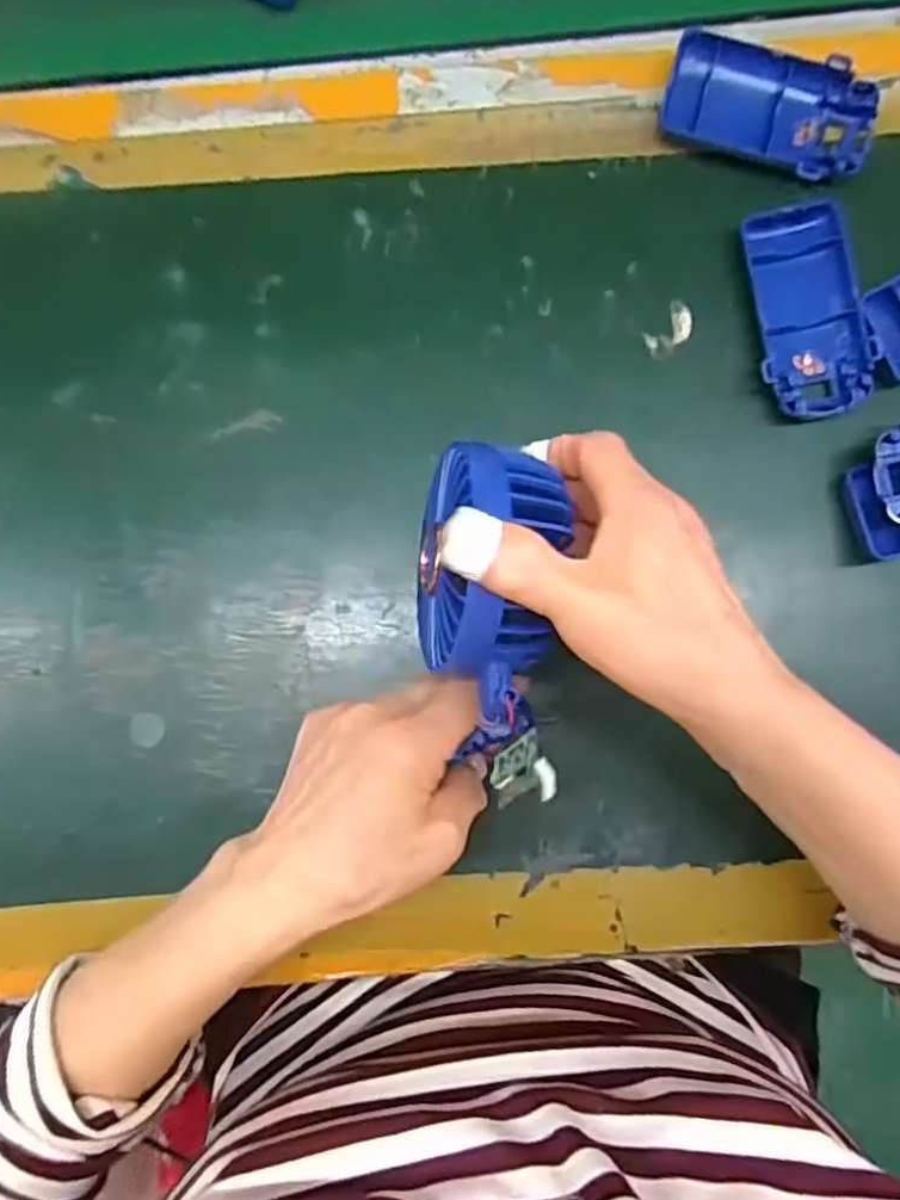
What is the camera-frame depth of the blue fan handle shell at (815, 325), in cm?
34.3
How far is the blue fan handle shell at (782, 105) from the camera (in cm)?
34.3
